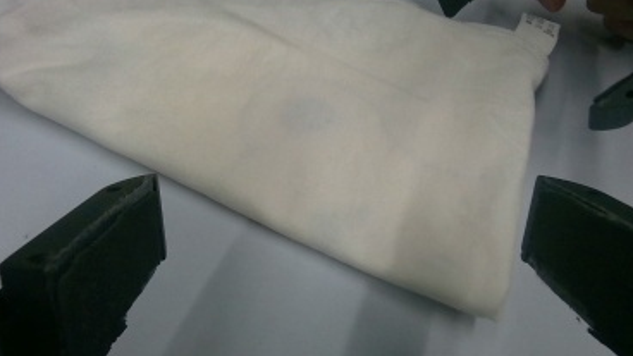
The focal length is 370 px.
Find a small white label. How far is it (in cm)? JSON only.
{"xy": [535, 30], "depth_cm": 18.0}
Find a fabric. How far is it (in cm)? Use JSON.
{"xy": [329, 107], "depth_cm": 16.1}
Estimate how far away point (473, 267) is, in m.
0.120
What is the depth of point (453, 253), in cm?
12.3
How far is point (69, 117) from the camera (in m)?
0.140
